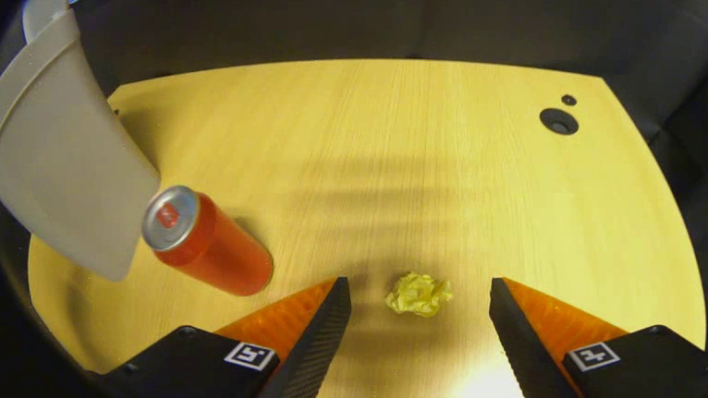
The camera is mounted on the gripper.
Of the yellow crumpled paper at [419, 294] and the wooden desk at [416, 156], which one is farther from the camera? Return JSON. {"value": "wooden desk"}
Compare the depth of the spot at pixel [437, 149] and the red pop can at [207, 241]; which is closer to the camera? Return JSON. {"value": "red pop can at [207, 241]"}
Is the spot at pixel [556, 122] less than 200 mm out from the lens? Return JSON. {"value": false}
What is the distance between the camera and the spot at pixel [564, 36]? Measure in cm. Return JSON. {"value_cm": 28.7}
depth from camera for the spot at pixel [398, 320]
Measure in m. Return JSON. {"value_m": 0.206}
